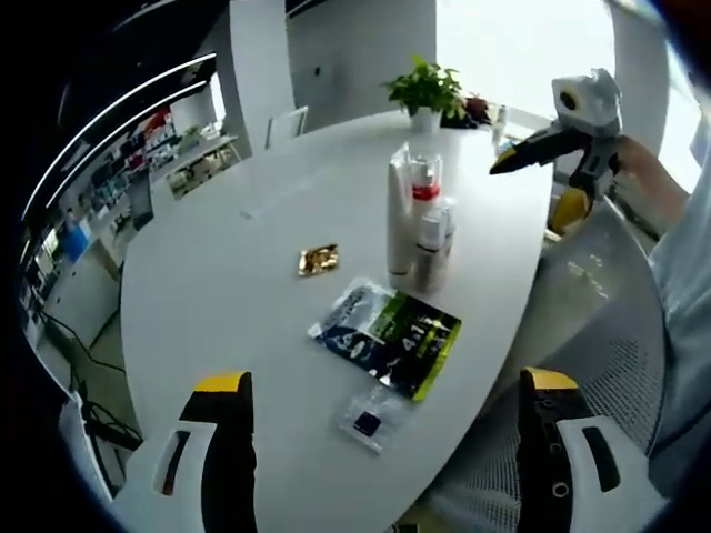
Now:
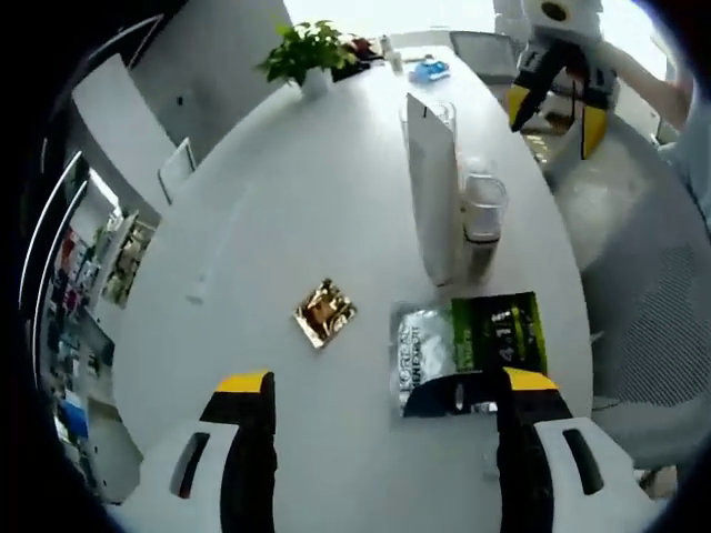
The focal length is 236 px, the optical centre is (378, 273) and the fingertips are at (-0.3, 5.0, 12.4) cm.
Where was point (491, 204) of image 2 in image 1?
[435, 220]
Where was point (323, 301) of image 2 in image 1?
[323, 255]
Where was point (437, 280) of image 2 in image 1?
[389, 268]
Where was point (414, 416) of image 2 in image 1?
[322, 343]
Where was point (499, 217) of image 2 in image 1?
[440, 231]
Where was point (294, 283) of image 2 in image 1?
[315, 237]
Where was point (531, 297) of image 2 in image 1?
[457, 323]
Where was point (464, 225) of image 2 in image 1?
[415, 232]
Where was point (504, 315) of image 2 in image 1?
[426, 321]
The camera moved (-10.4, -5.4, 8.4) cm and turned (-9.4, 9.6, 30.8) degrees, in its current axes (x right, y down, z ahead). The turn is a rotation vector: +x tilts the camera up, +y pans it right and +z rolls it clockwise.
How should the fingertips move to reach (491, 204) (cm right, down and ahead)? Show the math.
Same point in image 1: (435, 220)
Lens distortion: too large to triangulate
Depth by eye: about 13.8 cm
Right of the camera: about 7.4 cm
Down from the camera: about -4.5 cm
From the fingertips = (right, down, depth) - fingertips = (7.4, -4.5, 13.8) - (-0.3, 5.0, 12.4) = (7.7, -9.5, 1.4) cm
Between the fingers? no
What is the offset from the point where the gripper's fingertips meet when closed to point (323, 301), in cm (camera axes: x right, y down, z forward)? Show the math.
Same point in image 1: (323, 255)
Lens distortion: small
Corrected for the turn = (323, 255) rotated by (9.4, -9.6, -30.8) degrees = (268, 259)
Shift in x = 268 - 323 = -55 px
Pixels from centre = 268 - 378 = -110 px
Depth = (focal length * move right - pixels from centre * move ahead) / shift = (236 * (-10.4) - (-110) * 8.4) / (-55) = (-2454.4 - (-924)) / (-55) = -1530.4 / (-55) = 27.8 cm
Right of the camera: about -6.7 cm
Down from the camera: about 3.4 cm
From the fingertips = (right, down, depth) - fingertips = (-6.7, 3.4, 27.8) - (-0.3, 5.0, 12.4) = (-6.4, -1.6, 15.4) cm
Between the fingers? no
